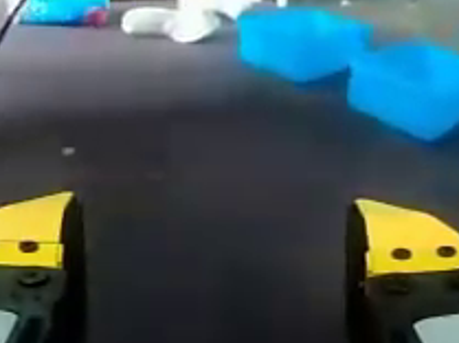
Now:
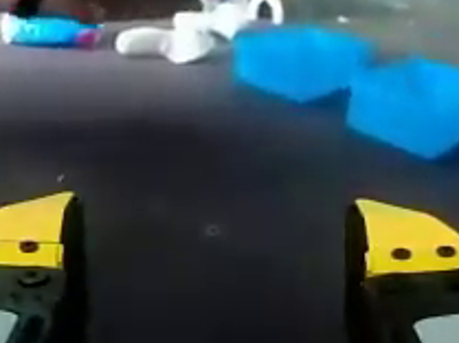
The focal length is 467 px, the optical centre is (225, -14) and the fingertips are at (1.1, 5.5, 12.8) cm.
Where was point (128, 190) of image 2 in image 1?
[132, 170]
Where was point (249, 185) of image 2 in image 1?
[250, 164]
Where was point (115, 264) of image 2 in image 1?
[117, 253]
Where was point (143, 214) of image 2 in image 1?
[146, 195]
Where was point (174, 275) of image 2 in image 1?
[175, 253]
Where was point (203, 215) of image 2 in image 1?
[204, 195]
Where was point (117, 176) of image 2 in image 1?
[121, 156]
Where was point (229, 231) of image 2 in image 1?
[230, 212]
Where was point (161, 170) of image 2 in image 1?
[164, 148]
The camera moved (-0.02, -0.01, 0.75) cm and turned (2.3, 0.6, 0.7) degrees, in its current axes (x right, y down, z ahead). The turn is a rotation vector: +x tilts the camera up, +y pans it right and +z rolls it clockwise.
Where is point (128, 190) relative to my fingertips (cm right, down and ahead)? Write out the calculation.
Same point in image 1: (132, 170)
Lens distortion: too large to triangulate
Estimated depth ≈ 31.3 cm
Right of the camera ≈ -7.1 cm
Down from the camera ≈ 14.9 cm
From the fingertips = (right, down, depth) - fingertips = (-7.1, 14.9, 31.3) - (1.1, 5.5, 12.8) = (-8.2, 9.4, 18.5) cm
Between the fingers? no
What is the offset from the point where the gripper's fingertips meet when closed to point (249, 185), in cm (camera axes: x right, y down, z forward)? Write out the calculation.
Same point in image 1: (250, 164)
Lens distortion: too large to triangulate
Estimated depth ≈ 33.4 cm
Right of the camera ≈ 1.8 cm
Down from the camera ≈ 15.3 cm
From the fingertips = (right, down, depth) - fingertips = (1.8, 15.3, 33.4) - (1.1, 5.5, 12.8) = (0.7, 9.8, 20.6) cm
Between the fingers? no
